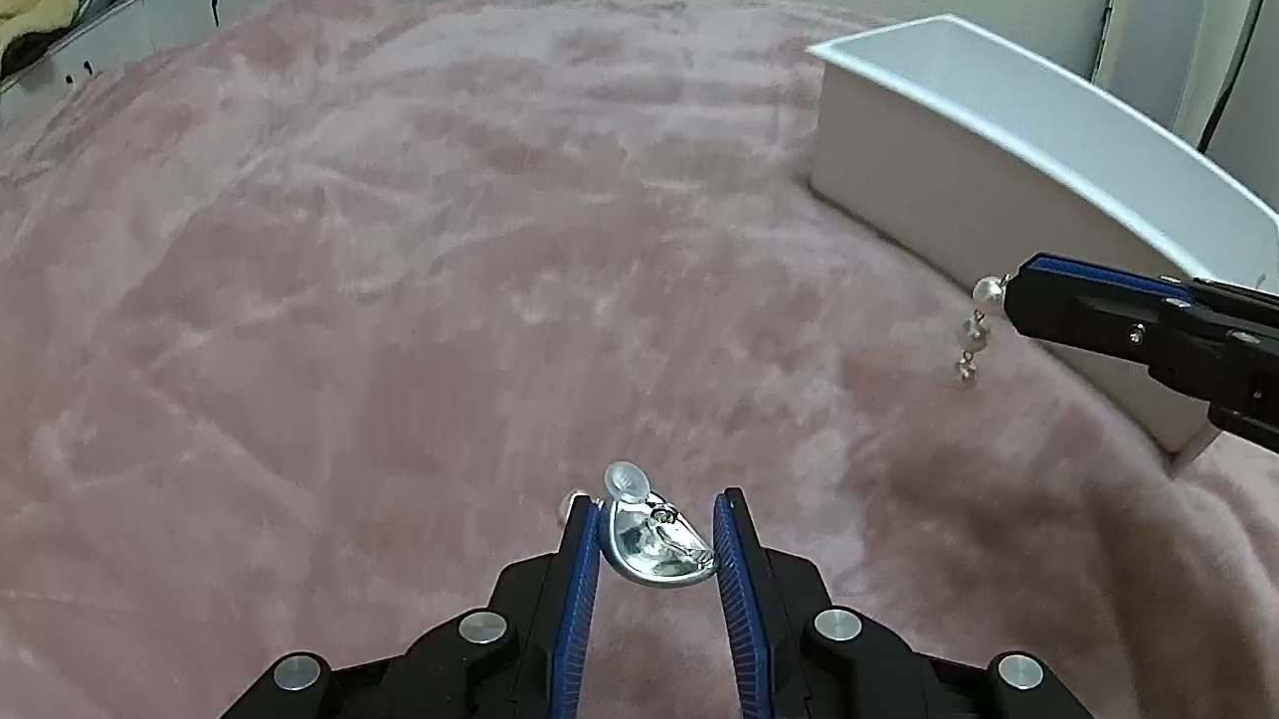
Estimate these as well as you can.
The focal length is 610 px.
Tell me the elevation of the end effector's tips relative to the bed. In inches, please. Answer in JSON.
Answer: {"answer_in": 3.0}
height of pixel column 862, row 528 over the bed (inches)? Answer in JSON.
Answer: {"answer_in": 0.0}
